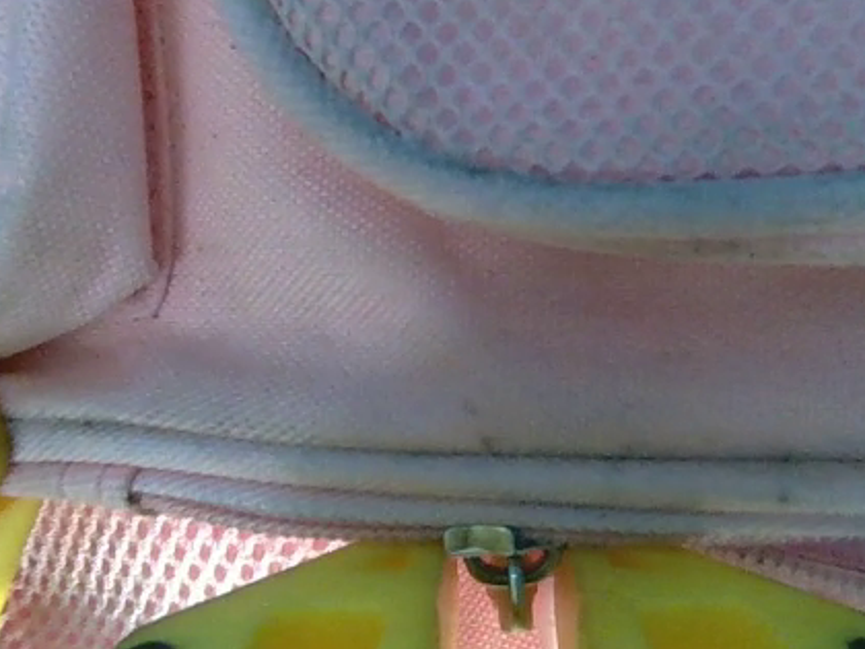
Query: In the end effector's frame, where vertically is the bag at pixel (x=596, y=149) compared with the gripper's line of pointing?
Result: 53 mm up
Query: Sideways distance, fingertips to the bag at pixel (x=596, y=149)?
Result: 6 mm right
